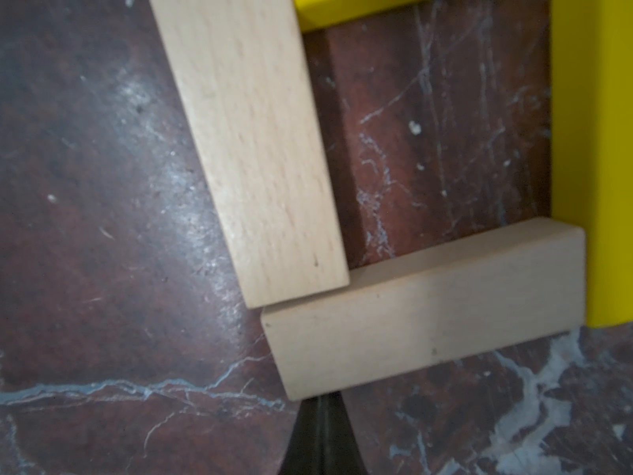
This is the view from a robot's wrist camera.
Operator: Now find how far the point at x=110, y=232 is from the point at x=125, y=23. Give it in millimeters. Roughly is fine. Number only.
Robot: 54
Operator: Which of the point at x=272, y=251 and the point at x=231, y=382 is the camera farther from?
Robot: point at x=231, y=382
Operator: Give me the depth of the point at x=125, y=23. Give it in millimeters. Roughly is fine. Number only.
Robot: 69
